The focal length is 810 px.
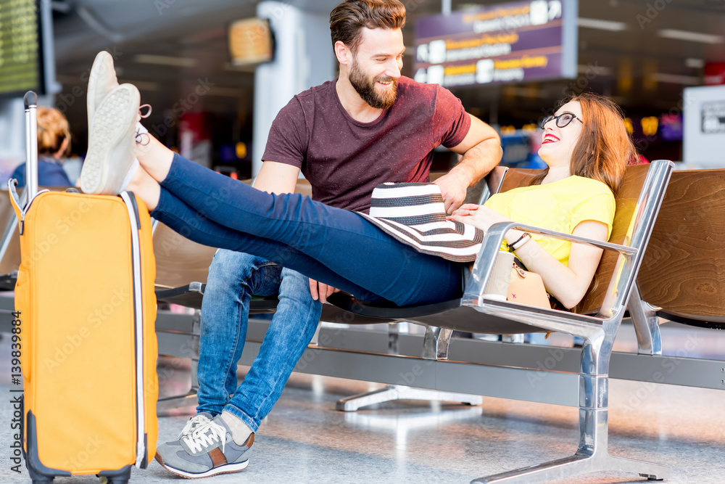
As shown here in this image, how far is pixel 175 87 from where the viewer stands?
543 inches

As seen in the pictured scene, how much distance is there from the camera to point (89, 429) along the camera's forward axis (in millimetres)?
1462

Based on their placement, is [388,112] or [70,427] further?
[388,112]

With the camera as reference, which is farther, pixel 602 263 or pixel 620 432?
pixel 620 432

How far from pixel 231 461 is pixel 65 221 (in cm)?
67

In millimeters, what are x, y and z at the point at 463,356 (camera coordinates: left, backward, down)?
(-317, -2547, 360)

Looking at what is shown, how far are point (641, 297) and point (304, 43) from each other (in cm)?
496

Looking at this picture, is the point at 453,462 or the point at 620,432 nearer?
the point at 453,462

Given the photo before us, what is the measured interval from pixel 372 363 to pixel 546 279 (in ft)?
1.97

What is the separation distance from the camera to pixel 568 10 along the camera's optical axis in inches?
221

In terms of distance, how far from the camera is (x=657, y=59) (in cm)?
1056

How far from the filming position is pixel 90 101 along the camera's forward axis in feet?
4.72

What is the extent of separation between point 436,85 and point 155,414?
4.19 feet

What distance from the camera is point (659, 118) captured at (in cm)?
1404

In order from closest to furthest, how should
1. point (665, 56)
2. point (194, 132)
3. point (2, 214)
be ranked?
point (2, 214) < point (665, 56) < point (194, 132)

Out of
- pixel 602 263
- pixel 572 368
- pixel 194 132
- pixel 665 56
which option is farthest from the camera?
pixel 194 132

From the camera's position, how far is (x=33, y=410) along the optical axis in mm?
1449

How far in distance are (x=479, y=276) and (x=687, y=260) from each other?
0.84m

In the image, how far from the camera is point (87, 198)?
4.78 feet

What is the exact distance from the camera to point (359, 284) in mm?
1695

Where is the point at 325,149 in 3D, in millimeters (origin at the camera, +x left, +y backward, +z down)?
(98, -2174, -249)

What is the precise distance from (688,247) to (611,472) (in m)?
0.62

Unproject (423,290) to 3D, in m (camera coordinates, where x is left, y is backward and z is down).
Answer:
(-0.13, -1.73, 0.10)
